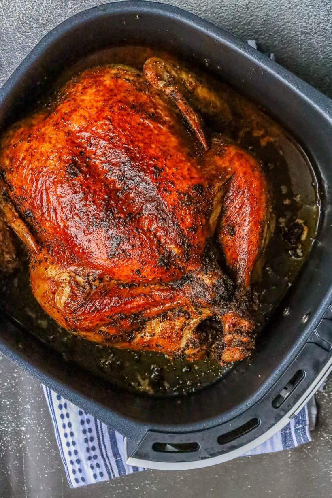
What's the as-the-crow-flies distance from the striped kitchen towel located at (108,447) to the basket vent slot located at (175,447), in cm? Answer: Best guess: 9.8 centimetres.
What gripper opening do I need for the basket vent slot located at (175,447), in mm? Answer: That'd be about 8 millimetres.
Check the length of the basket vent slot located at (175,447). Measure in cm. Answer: My estimate is 3.9 centimetres.
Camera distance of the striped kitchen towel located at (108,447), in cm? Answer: It's 59.2 centimetres away.
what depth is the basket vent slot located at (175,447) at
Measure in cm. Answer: It's 52.0 centimetres away.
